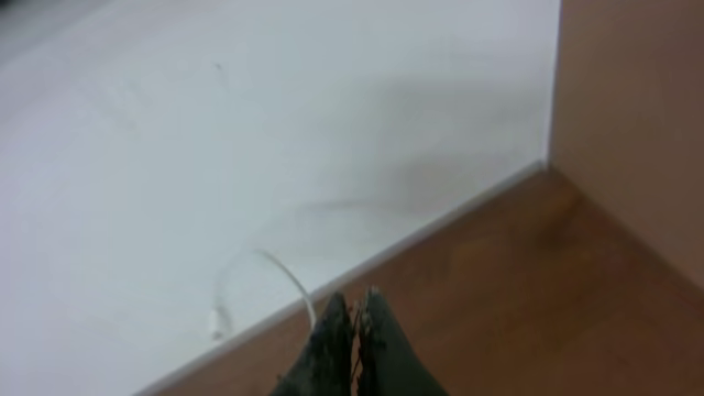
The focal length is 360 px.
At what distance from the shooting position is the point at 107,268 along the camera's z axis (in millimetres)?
307

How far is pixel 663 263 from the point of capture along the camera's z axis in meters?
0.36

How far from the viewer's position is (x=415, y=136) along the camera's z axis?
1.156 feet

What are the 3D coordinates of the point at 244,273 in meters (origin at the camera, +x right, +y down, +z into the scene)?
(-0.112, 0.083, 0.386)

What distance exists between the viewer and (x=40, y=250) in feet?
0.88

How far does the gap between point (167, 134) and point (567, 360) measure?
401 millimetres

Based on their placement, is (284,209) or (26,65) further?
(284,209)

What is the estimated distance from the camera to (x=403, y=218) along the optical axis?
1.429 ft

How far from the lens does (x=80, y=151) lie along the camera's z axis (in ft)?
0.77

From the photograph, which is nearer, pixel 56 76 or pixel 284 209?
pixel 56 76

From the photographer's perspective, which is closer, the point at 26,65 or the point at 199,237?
the point at 26,65

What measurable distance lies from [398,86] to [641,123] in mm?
207

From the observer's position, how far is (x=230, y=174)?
0.29 metres

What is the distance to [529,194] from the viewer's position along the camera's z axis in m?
0.45

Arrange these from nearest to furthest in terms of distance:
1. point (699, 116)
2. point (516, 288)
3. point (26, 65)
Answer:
point (26, 65) < point (699, 116) < point (516, 288)

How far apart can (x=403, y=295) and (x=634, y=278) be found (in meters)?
0.24

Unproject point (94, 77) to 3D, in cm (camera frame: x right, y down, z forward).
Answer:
(-15.1, -7.1, 21.0)

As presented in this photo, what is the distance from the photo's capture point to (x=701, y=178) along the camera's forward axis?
0.28m

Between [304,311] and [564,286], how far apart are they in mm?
301

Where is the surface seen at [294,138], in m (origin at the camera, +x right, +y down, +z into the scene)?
(-0.045, -0.048, 0.296)

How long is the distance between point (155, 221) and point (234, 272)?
0.359 feet

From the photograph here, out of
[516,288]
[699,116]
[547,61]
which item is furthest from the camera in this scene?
[516,288]

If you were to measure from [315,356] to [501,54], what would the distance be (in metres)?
0.34
